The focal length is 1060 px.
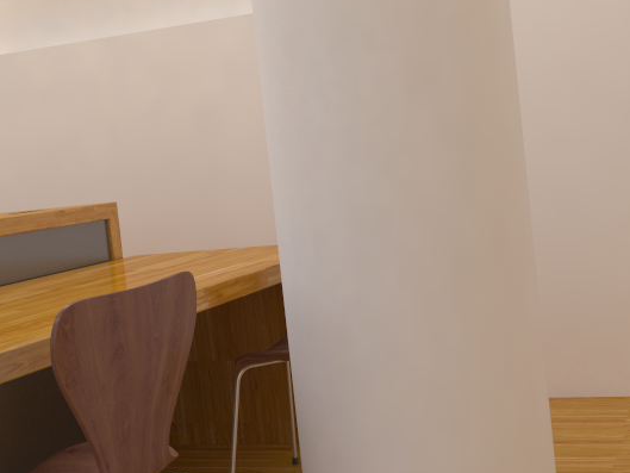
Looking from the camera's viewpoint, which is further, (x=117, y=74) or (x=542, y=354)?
(x=117, y=74)

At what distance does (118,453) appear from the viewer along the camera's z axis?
1.57 metres

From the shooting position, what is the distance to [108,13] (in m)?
4.16

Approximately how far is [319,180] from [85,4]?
113 inches

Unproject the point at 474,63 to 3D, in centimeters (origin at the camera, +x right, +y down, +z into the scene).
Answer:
(24, -26, 159)

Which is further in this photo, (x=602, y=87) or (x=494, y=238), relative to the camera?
(x=602, y=87)

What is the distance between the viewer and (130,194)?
3958 mm

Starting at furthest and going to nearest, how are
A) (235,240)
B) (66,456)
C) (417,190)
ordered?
(235,240) → (66,456) → (417,190)

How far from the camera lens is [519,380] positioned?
1.65 m

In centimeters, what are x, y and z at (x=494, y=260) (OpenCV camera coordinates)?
(28, 4, 162)

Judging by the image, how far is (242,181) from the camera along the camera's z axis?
3777 mm

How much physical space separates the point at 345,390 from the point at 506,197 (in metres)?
0.39

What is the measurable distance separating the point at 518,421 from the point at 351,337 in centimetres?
29

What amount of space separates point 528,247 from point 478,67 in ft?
1.00

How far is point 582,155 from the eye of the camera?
3.31 m

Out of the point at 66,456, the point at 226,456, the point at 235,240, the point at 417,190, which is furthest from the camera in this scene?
the point at 235,240

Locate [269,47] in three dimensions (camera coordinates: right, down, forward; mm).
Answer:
(-72, -300, 1668)

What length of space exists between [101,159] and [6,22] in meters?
0.83

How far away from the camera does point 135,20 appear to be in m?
4.12

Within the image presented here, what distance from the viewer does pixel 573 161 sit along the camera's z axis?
3.32 metres

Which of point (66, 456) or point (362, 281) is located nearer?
point (362, 281)

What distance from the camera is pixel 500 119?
163 cm

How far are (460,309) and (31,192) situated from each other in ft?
9.42
